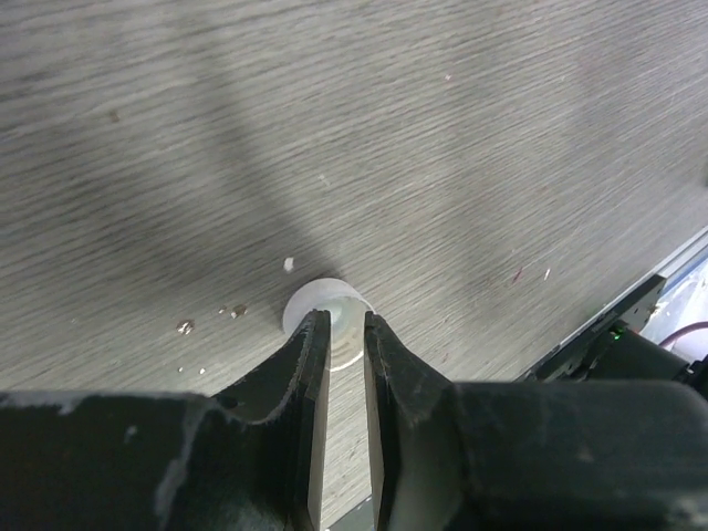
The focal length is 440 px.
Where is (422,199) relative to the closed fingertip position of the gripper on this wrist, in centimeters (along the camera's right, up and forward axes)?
(2.9, 4.4, 1.7)

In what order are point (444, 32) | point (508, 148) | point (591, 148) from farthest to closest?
1. point (591, 148)
2. point (508, 148)
3. point (444, 32)

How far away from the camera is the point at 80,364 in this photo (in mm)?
117

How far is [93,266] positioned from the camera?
10.7 cm

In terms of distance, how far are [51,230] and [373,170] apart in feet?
0.303

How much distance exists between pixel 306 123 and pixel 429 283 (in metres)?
0.100

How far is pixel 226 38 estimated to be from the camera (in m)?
0.100

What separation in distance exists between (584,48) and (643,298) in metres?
0.294

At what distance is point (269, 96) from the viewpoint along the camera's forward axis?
0.113m

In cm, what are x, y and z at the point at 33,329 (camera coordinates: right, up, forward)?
(-7.9, -1.5, 10.5)

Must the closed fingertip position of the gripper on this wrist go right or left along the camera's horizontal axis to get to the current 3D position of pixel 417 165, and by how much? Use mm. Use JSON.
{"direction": "right", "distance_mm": 26}

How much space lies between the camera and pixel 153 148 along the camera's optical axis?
102mm

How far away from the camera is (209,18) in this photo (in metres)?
0.096

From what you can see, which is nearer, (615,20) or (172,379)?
(172,379)

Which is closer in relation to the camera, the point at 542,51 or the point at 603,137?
the point at 542,51

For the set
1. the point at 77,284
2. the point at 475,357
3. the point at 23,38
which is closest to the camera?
the point at 23,38

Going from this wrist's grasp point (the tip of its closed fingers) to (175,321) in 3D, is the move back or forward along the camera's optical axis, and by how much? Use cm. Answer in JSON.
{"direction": "back", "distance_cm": 2.1}

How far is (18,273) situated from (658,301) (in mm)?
528

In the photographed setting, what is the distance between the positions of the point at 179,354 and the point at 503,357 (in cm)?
22.0

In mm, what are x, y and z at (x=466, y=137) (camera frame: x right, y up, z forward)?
(42, 49, 165)

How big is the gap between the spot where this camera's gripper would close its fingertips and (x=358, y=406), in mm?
78

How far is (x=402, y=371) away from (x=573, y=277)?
24.7 cm

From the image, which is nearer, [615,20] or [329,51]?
[329,51]

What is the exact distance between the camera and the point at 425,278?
192 mm

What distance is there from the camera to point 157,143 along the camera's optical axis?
0.102 metres

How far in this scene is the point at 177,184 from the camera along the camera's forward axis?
0.110 m

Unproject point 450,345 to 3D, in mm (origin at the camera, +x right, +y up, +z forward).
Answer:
(52, -42, 236)
